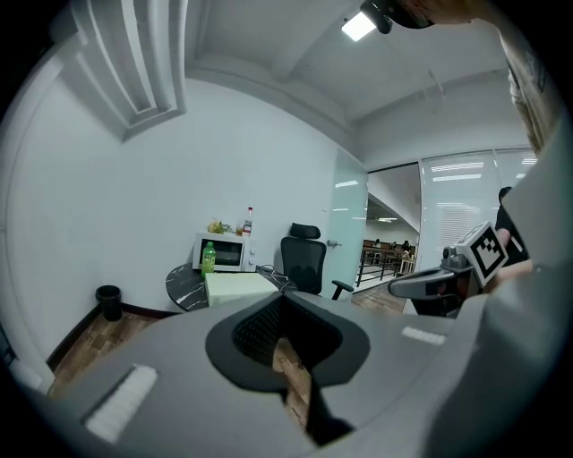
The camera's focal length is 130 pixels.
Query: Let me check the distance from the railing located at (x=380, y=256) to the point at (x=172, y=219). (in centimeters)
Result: 477.5
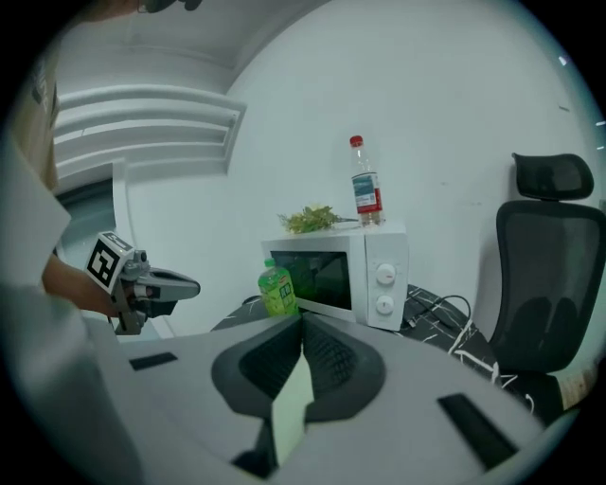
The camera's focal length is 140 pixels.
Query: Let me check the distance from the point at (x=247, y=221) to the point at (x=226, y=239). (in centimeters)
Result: 31.5
